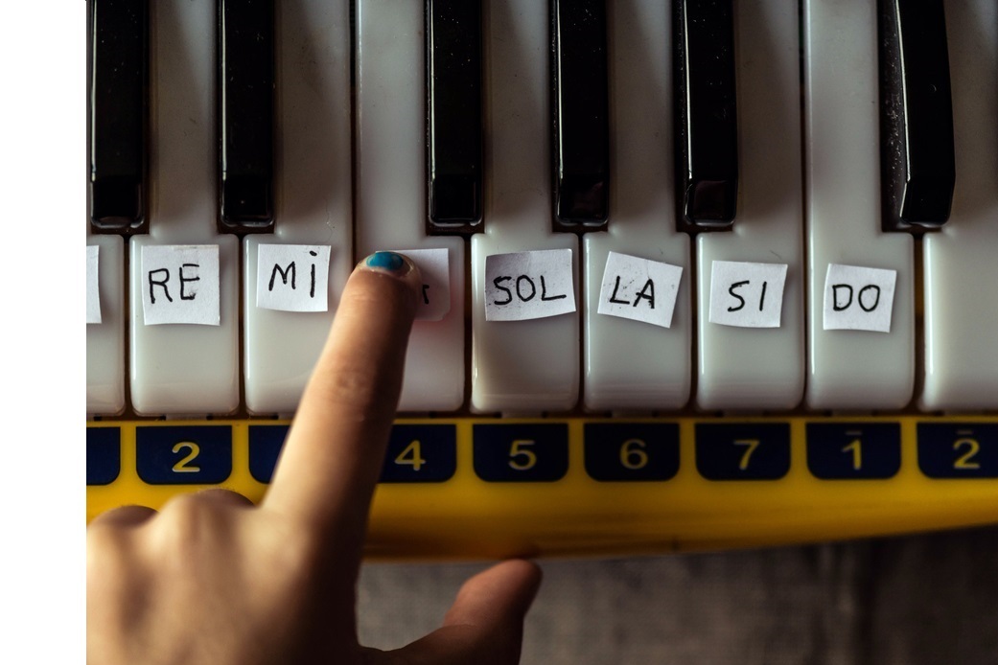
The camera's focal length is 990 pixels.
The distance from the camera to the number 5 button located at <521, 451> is 19.0 cm.
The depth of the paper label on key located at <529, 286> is 18.5 cm.
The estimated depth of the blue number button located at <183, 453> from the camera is 18.9 cm.
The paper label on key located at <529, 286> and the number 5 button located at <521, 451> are 3.2 cm apart.
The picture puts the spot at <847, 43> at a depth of 18.6 cm.
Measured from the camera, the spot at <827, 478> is 19.0 cm away.
